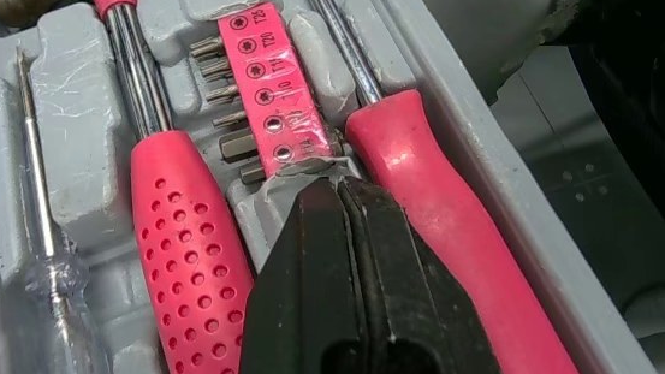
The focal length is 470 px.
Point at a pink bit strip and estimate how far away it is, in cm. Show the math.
Pixel: (267, 84)
Opposite edges: (242, 98), (303, 76)
Size in pixels = sqrt((303 - 242)^2 + (98 - 76)^2) = 65 px
True size: about 1.4 cm
Distance = focal length * true size / size in pixels = 470 * 1.4 / 65 = 10.1 cm
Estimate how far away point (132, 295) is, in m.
0.101
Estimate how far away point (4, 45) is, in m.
0.123
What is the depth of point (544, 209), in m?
0.089
